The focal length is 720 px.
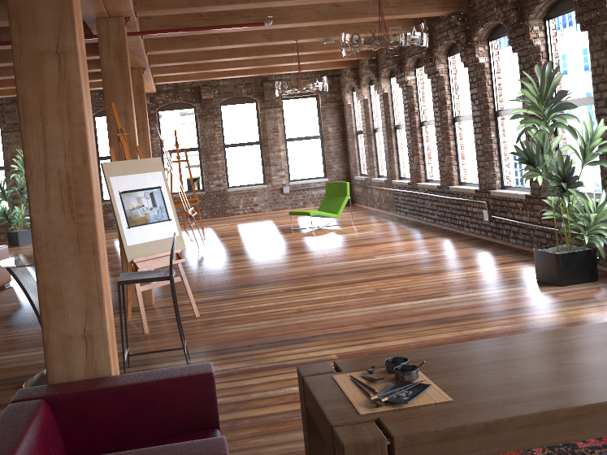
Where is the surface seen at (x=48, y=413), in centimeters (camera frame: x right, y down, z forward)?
(-104, 76, 299)

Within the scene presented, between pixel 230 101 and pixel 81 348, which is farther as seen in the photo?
pixel 230 101

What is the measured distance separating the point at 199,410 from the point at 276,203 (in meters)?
14.1

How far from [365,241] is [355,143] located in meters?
6.29

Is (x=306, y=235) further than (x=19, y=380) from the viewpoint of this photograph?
Yes

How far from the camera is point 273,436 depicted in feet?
13.0

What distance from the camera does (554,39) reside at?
7.98 meters

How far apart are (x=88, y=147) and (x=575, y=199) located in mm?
5305

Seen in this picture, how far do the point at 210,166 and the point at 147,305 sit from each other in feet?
30.9

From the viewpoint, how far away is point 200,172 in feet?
55.6

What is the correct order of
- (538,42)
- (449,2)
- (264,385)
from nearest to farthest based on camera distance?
(264,385), (538,42), (449,2)

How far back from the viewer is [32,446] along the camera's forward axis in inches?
105

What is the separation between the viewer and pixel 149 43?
10249 millimetres

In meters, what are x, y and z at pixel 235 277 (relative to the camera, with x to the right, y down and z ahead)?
(-0.84, 0.61, 8.95)

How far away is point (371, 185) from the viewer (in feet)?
51.1

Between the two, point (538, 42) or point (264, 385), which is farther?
point (538, 42)

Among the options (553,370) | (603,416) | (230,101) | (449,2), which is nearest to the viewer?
(603,416)

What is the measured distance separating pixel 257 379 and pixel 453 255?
15.3ft

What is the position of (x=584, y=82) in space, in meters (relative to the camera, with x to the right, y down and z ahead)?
(2.94, -1.52, 7.55)

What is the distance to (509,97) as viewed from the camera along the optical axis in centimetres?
921

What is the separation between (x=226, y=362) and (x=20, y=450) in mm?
2895

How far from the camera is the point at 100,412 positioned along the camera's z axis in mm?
3107

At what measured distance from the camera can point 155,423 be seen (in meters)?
3.15
